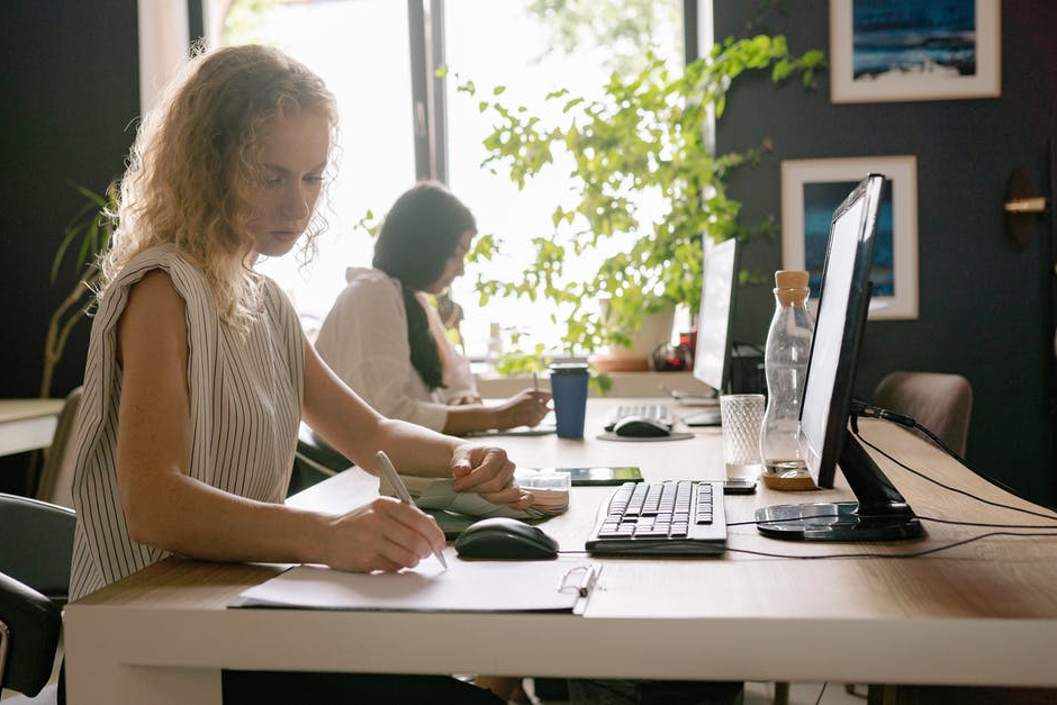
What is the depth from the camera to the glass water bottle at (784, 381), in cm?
160.8
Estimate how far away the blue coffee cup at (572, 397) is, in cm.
228.7
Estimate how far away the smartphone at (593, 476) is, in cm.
167.7
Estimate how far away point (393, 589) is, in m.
0.967
